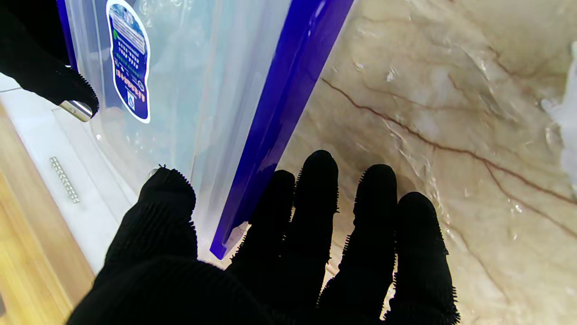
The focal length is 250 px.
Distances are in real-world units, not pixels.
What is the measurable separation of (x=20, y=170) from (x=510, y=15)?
0.49 metres

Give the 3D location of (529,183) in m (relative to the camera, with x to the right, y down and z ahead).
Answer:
(0.097, 0.005, 0.095)

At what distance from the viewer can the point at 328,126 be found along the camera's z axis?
5.74 inches

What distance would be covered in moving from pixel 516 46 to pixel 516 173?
1.86 inches

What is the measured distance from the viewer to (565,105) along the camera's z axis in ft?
0.27

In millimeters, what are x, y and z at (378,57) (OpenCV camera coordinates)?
(45, -53, 115)

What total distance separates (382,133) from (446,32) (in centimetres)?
4.9

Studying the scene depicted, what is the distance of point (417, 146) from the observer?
0.12m

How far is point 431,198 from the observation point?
12.1 centimetres

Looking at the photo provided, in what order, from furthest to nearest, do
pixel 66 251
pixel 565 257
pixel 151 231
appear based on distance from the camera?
pixel 66 251 > pixel 565 257 > pixel 151 231

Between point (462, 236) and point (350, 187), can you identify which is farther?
point (350, 187)

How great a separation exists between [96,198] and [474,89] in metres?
0.43

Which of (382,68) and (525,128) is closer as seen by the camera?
(525,128)

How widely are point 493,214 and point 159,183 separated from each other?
0.456 ft

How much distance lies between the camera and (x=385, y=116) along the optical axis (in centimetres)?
12.2

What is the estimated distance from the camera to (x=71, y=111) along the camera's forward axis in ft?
0.47

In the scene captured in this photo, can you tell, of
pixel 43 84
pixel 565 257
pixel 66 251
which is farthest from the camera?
pixel 66 251

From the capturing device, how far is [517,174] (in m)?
0.10

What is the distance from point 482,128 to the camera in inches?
3.90

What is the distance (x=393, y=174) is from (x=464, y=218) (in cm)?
3.7

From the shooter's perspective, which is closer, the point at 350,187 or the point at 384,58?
the point at 384,58

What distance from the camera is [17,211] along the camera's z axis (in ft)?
0.98

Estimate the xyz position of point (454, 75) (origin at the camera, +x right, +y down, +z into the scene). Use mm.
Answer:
(70, -39, 99)
